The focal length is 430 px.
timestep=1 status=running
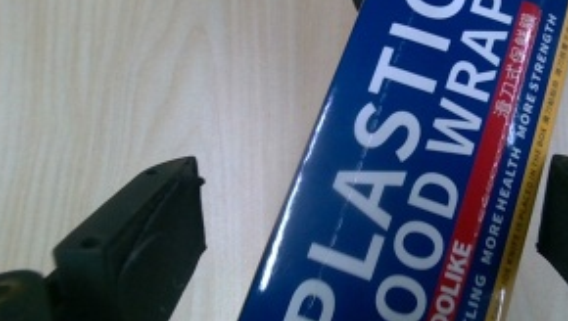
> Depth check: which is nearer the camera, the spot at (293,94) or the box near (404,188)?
The box near (404,188) is closer to the camera.
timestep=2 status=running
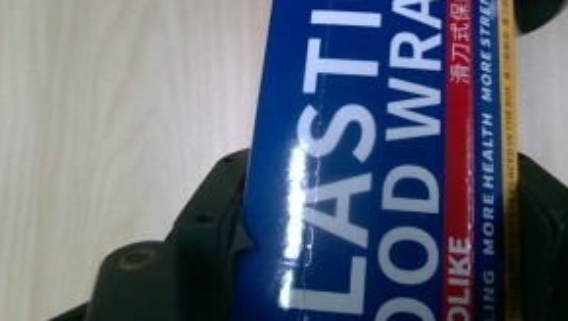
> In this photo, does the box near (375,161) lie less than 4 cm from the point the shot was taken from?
Nope
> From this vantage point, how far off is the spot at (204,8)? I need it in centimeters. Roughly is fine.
Around 23 cm.
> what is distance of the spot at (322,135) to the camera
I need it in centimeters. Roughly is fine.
Depth: 8 cm.
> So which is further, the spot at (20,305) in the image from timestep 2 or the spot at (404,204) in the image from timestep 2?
That's the spot at (20,305) in the image from timestep 2.
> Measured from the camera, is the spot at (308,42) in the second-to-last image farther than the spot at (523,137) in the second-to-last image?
Yep
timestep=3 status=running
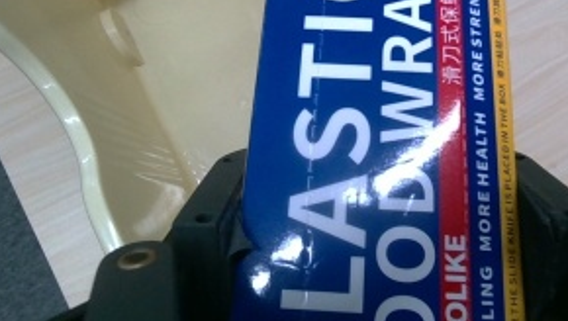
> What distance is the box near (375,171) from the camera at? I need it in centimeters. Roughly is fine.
Close to 8 cm.
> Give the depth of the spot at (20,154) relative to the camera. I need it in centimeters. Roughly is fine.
Around 37 cm.
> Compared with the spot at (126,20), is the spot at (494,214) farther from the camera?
Nope
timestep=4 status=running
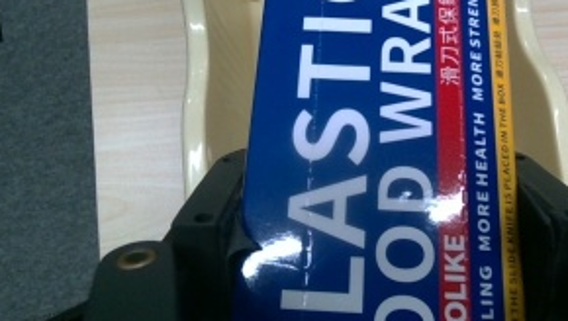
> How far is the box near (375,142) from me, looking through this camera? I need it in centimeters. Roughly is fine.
It's roughly 8 cm from the lens.
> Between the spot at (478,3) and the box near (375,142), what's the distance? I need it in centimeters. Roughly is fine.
Roughly 4 cm in a straight line.
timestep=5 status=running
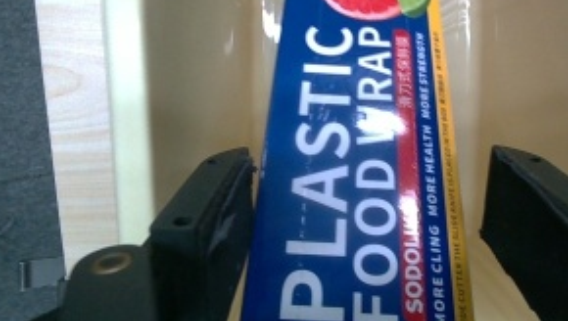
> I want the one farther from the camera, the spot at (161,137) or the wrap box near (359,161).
It's the spot at (161,137).
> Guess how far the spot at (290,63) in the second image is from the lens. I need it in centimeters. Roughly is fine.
About 8 cm.
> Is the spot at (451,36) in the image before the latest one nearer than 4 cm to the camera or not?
Nope
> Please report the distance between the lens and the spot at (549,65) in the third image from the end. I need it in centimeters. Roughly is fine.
36 cm.
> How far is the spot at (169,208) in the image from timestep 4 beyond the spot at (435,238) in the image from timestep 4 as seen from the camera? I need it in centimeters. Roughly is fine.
The spot at (169,208) in the image from timestep 4 is farther by 26 cm.
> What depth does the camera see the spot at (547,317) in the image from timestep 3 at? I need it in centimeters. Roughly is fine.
The depth is 7 cm.
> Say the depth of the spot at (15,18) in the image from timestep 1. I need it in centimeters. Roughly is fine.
I'd say 23 cm.
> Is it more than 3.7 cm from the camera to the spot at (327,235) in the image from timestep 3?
Yep
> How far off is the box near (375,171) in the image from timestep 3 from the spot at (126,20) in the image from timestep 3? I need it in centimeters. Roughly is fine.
Around 36 cm, point to point.
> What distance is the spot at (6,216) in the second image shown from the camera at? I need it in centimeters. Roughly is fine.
I'd say 22 cm.
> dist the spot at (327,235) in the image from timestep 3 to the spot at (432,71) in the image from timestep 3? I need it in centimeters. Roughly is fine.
Roughly 4 cm in a straight line.
